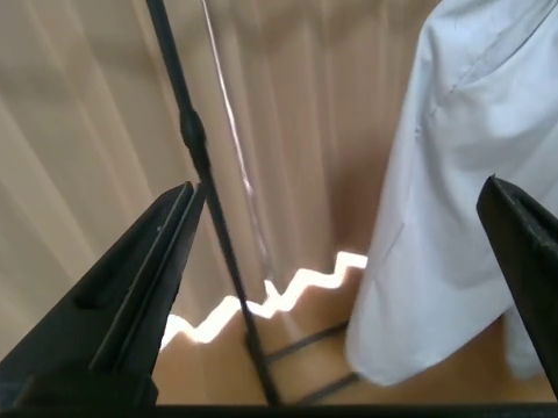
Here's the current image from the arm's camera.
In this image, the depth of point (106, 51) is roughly 26.0 inches.
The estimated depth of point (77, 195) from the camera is 31.2 inches.
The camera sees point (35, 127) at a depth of 27.3 inches.
